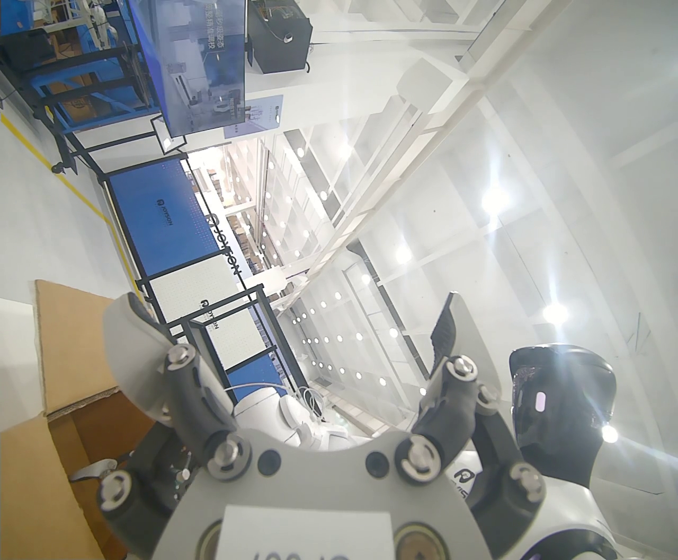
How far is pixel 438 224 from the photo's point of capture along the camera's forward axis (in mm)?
5114

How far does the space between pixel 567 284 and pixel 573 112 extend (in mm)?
2580

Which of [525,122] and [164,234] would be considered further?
[525,122]

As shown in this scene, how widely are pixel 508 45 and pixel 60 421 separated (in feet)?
19.796

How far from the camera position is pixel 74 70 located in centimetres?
178.8

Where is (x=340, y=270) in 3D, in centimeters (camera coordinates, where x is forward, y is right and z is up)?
(698.3, 44.4, 37.8)

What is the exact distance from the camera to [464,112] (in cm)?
432.0

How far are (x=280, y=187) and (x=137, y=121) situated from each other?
395.8 cm

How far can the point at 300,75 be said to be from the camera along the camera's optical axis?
3.175m

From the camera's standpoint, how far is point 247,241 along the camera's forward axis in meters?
6.523

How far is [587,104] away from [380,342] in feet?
18.466

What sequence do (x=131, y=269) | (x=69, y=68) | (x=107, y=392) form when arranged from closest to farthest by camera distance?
(x=107, y=392) → (x=69, y=68) → (x=131, y=269)

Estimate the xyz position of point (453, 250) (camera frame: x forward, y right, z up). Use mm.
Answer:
(4993, 2566, 675)

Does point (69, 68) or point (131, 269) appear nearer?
point (69, 68)

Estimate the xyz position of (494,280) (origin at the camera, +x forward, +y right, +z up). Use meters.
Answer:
(4.544, 3.122, 0.079)

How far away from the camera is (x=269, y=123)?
3.554 m

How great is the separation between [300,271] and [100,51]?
5548 millimetres

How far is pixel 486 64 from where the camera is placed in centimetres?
376.4

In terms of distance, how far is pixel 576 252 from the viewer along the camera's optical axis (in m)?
3.846

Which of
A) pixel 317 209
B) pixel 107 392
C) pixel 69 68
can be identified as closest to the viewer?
pixel 107 392

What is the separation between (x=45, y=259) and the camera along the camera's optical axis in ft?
4.735

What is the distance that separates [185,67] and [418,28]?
316.9cm

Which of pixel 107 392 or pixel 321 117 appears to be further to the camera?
pixel 321 117
